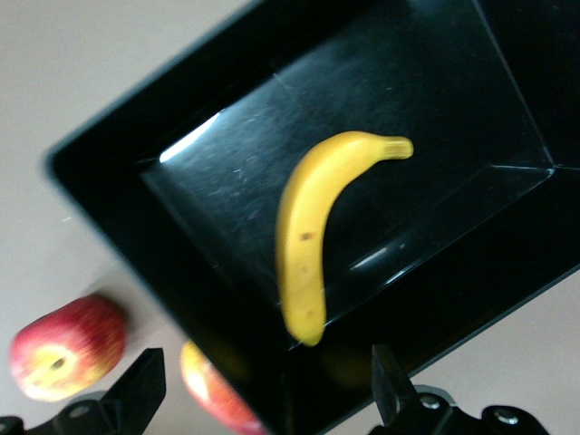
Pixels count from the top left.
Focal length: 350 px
Would it be wrong to say the red apple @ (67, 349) is in the left half of the picture? no
If this image were mirrored left-to-right, would the banana then be to the left or right of the red apple? left
If someone wants to set a spoon beside the banana on the side opposite the gripper, which side, left or right, in the camera's view should they use? right
